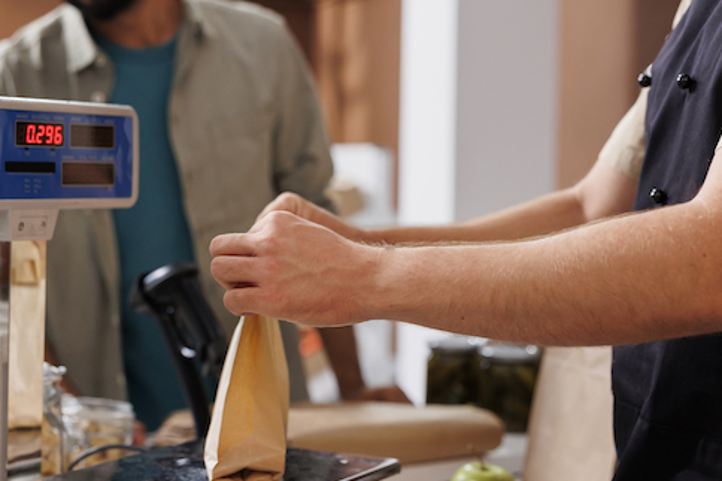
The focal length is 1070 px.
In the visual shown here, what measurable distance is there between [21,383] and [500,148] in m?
2.02

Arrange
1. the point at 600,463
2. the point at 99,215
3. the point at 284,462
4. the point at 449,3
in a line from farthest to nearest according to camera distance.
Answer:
the point at 449,3
the point at 99,215
the point at 600,463
the point at 284,462

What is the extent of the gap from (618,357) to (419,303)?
13.5 inches

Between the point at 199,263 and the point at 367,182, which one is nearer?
the point at 199,263

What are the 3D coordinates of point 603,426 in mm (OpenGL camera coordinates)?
(286, -221, -1289)

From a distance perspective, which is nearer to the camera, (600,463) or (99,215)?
(600,463)

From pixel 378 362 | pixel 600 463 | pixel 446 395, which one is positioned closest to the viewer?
pixel 600 463

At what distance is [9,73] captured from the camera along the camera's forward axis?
79.0 inches

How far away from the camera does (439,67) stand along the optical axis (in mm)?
2867

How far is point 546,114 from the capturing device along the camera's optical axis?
9.43 feet

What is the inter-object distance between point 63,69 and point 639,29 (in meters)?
1.55

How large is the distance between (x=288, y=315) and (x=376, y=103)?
3.09 metres

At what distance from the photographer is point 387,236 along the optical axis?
1223mm

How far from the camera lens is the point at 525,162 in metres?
2.87

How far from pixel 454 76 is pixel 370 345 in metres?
1.09

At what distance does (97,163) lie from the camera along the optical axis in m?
1.00

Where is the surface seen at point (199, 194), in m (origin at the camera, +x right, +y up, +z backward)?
(-0.32, 0.09, -2.08)

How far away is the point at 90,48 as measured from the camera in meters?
2.05

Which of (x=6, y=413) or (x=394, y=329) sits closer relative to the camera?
(x=6, y=413)

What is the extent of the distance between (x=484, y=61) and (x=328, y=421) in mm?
1667

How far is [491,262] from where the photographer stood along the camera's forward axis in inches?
32.9

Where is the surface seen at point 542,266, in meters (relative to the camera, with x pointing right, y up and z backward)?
(0.14, -0.02, -0.82)

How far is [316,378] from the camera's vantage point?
10.4ft
